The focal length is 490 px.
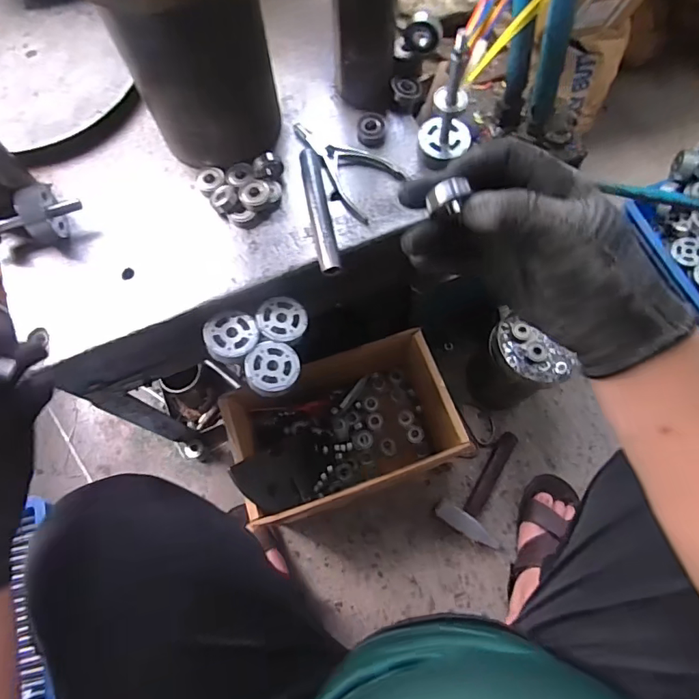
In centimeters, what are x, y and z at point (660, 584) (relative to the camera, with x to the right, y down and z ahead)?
(23.9, 18.1, 37.5)

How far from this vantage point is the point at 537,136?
59.1cm

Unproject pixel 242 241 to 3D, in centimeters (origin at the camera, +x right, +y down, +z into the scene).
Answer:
(-10.9, -11.1, 50.0)

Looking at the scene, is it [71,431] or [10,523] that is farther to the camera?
[71,431]

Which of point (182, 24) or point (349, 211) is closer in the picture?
point (182, 24)

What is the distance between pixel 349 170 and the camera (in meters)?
0.520

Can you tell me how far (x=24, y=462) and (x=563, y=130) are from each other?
27.17 inches

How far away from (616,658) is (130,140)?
67.9cm

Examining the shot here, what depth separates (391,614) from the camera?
0.787m

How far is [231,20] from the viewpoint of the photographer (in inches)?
15.45

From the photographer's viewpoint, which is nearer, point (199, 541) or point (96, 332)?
point (199, 541)

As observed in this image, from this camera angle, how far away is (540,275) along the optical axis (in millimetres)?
283

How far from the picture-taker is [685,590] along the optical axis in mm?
361

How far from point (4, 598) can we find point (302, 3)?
2.235 feet

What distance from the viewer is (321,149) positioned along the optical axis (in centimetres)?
51.9

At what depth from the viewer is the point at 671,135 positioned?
1099 millimetres

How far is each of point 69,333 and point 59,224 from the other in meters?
0.116

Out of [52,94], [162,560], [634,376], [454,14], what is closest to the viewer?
[634,376]

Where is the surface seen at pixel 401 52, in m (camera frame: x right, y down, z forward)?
(0.057, -0.326, 0.537)

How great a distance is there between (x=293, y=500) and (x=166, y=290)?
0.376m

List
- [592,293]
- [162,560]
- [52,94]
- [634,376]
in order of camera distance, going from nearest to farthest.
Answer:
[592,293], [634,376], [162,560], [52,94]

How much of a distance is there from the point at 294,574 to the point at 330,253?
568 mm

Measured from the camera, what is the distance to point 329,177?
20.33 inches
